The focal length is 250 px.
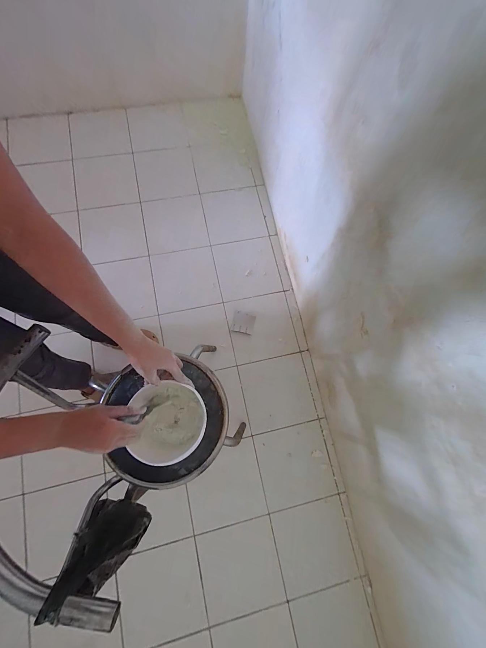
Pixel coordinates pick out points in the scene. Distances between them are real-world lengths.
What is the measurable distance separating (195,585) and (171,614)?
0.11 metres

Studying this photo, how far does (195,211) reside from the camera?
1430 mm

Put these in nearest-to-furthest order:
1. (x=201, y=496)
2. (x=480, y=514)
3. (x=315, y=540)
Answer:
1. (x=480, y=514)
2. (x=201, y=496)
3. (x=315, y=540)

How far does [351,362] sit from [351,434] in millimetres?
297

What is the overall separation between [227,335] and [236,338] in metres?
0.05

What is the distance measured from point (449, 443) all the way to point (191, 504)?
0.99m

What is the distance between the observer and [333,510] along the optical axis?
137.7cm

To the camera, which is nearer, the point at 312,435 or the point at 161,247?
the point at 312,435

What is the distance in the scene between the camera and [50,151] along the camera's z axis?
143.8 centimetres

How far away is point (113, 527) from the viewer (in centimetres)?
52.5

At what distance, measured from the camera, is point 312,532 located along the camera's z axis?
1.31m

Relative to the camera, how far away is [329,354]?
99.0 centimetres

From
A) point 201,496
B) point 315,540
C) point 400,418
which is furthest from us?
point 315,540

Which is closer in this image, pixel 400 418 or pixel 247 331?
pixel 400 418

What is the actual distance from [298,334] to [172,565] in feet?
3.90

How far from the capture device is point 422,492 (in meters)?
0.61

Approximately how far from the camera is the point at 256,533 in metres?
1.25

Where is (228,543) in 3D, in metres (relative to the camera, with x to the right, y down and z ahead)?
(-0.069, 1.055, 1.220)

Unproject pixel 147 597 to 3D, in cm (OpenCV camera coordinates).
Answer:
(-39.7, 114.2, 105.7)

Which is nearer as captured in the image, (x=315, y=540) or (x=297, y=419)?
(x=297, y=419)

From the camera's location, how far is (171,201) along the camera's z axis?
142.9cm

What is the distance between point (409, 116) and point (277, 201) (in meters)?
0.76

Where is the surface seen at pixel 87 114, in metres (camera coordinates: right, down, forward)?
(-0.902, -1.214, 1.469)
